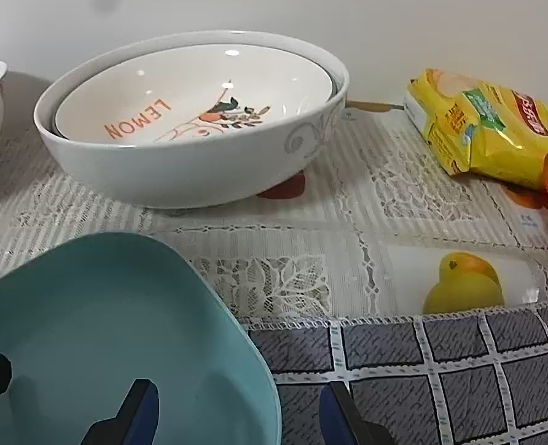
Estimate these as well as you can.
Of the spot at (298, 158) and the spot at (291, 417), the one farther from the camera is the spot at (298, 158).
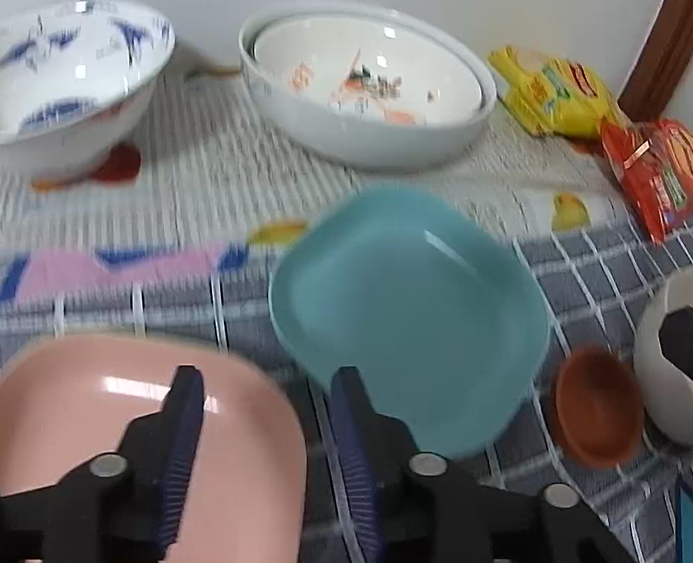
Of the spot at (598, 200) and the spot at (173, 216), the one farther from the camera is the spot at (598, 200).
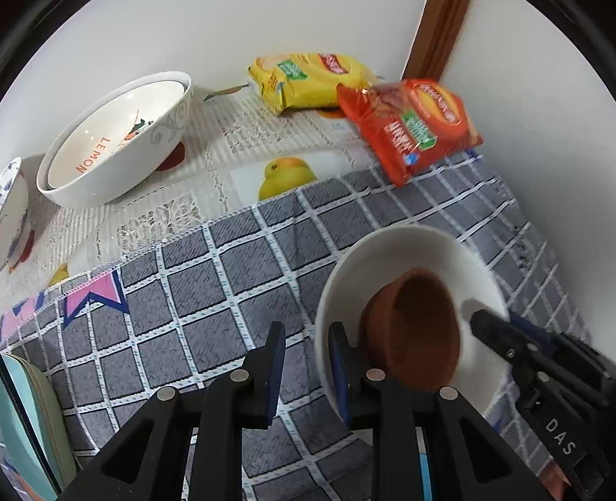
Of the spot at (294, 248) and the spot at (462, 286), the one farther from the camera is the spot at (294, 248).
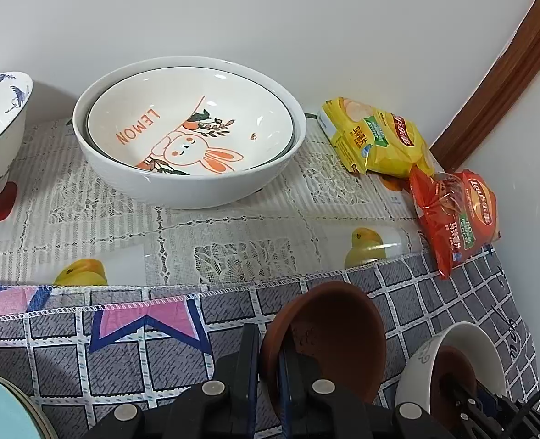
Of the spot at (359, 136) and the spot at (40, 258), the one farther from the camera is the spot at (359, 136).
